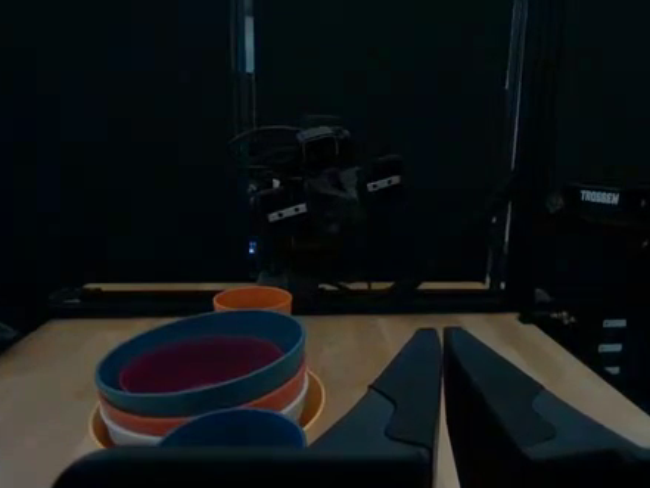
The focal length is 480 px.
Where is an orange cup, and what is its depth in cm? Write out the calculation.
Pixel: (251, 297)
Endpoints: (214, 297), (291, 300)
Size in the image = √((291 - 214)² + (300 - 297)²) = 77 px
Actual size ≈ 7.8 cm
Distance = focal length · actual size / size in the image = 480 · 7.8 / 77 = 48.6 cm
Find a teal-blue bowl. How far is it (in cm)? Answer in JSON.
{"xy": [274, 326], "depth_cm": 40.8}
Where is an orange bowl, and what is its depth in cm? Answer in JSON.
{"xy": [313, 406], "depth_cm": 36.3}
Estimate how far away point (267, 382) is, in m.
0.31
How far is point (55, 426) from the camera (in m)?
0.43
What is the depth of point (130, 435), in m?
0.29
